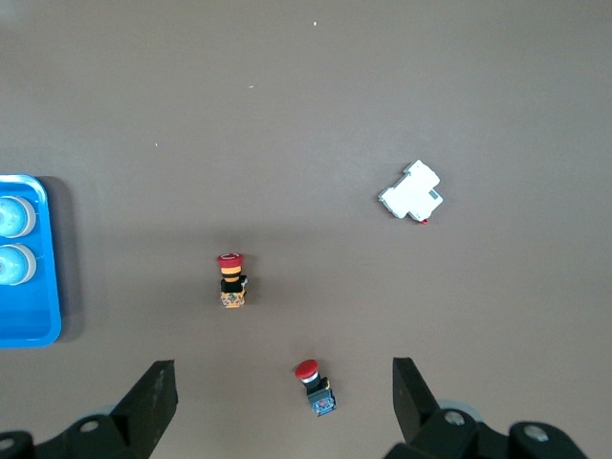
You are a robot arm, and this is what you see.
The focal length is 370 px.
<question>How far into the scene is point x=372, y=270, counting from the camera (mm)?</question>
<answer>565 mm</answer>
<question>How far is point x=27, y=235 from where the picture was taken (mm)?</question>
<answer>575 mm</answer>
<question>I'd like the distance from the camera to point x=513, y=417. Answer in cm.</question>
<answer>58.2 cm</answer>
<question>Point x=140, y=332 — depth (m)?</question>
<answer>0.588 m</answer>
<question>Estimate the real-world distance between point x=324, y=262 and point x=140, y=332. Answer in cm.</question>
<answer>31.6 cm</answer>
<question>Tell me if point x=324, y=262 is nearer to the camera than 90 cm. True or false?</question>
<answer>true</answer>
